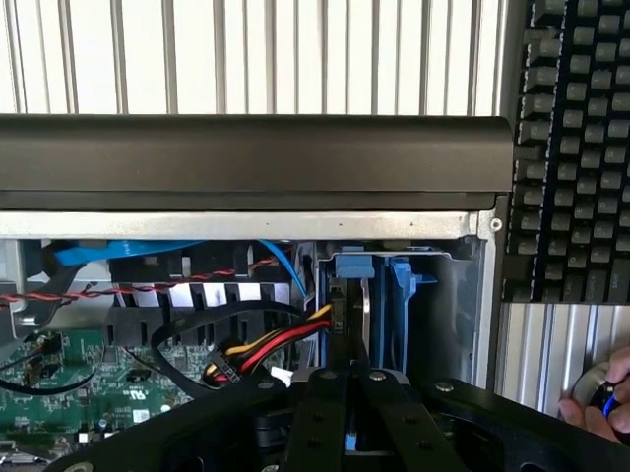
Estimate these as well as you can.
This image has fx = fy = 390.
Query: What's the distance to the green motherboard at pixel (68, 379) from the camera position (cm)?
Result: around 32.0 centimeters
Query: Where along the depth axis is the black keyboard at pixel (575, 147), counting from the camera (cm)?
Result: around 28.4 centimeters
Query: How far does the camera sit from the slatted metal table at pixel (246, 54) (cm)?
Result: around 30.9 centimeters
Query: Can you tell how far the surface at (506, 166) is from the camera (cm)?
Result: around 14.9 centimeters
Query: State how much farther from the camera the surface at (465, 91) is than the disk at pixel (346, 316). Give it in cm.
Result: around 14.0 centimeters
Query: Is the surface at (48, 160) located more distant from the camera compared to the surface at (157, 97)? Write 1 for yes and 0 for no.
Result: 0
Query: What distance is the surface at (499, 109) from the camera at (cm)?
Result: around 31.5 centimeters
